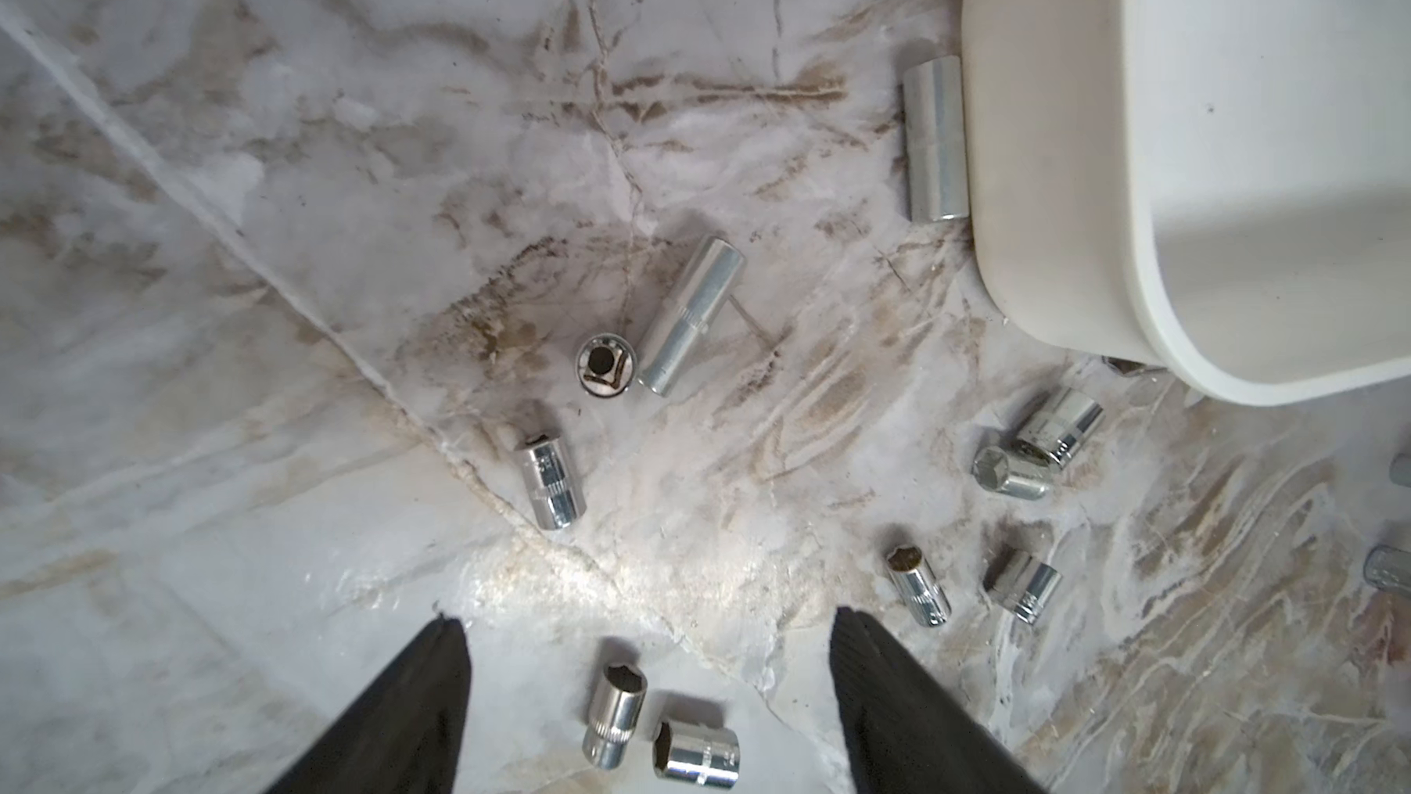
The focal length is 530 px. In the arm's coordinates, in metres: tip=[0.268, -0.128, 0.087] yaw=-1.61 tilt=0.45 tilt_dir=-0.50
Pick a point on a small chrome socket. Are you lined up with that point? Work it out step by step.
Small chrome socket: pixel (913, 576)
Where the gripper would land: (601, 491)
Gap right in the image ≈ 0.106 m
Gap up in the image ≈ -0.032 m
Image right, in the arm's axes = (cos(yaw), sin(yaw)) = (cos(-1.61), sin(-1.61)) = (-0.039, -0.999)
Image up, in the arm's axes = (-sin(yaw), cos(yaw)) = (0.999, -0.039)
Move = gap right × image right + gap up × image up = 0.106 × (-0.039, -0.999) + (-0.032) × (0.999, -0.039) = (-0.036, -0.105) m
Goal = tip + move = (0.268, -0.128) + (-0.036, -0.105) = (0.232, -0.233) m
Length of the move = √((-0.036)² + (-0.105)²) = 0.111 m
Lined up (within 0.02 m)? 0.111 ≥ 0.02, so no
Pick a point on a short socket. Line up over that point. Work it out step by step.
Short socket: pixel (553, 486)
Where the gripper would land: (601, 491)
Gap right in the image ≈ -0.016 m
Gap up in the image ≈ 0.008 m
Image right, in the arm's axes = (cos(yaw), sin(yaw)) = (cos(-1.61), sin(-1.61)) = (-0.039, -0.999)
Image up, in the arm's axes = (-sin(yaw), cos(yaw)) = (0.999, -0.039)
Move = gap right × image right + gap up × image up = -0.016 × (-0.039, -0.999) + 0.008 × (0.999, -0.039) = (0.009, 0.016) m
Goal = tip + move = (0.268, -0.128) + (0.009, 0.016) = (0.277, -0.112) m
Length of the move = √(0.009² + 0.016²) = 0.018 m
Lined up already (within 0.02 m)? 0.018 < 0.02, so yes
